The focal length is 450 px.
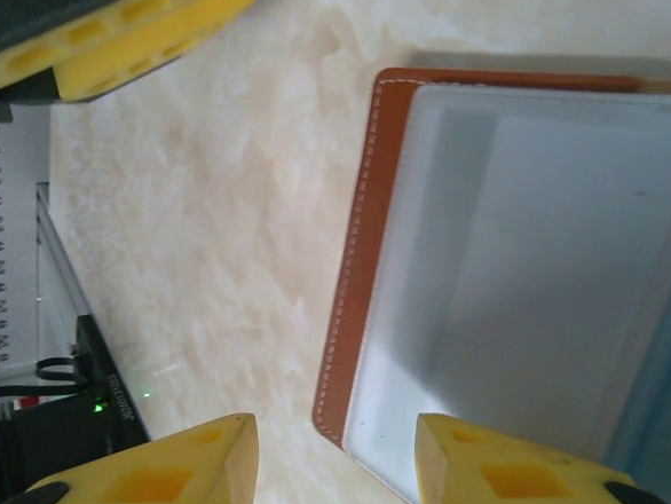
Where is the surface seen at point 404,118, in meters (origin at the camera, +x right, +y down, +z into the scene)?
(0.016, -0.031, 0.107)

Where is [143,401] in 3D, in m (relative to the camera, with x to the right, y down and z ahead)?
(-0.128, 0.100, 0.296)

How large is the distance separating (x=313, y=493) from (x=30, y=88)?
15.6cm

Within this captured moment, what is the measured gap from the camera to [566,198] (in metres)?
0.08

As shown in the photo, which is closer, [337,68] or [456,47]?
[456,47]

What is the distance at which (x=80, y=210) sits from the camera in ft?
1.22

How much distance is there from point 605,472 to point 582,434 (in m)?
0.02

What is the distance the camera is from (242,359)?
0.19 meters

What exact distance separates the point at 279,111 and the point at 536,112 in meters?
0.10

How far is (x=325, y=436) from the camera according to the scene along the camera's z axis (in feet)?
0.47

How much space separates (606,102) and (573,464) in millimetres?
58

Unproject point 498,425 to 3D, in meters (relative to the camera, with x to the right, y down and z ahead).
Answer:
(0.035, 0.037, 0.094)

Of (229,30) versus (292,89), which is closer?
(292,89)

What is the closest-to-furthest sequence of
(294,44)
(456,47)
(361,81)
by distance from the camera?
1. (456,47)
2. (361,81)
3. (294,44)

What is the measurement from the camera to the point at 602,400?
0.258ft

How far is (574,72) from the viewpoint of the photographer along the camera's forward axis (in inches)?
3.39

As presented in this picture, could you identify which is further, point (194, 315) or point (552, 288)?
point (194, 315)

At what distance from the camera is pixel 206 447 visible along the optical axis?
7.4 cm

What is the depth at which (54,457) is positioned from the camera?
11.06 inches

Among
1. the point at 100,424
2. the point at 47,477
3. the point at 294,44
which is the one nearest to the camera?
the point at 294,44

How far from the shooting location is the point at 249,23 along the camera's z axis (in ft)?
0.55

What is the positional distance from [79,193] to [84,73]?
0.29 meters
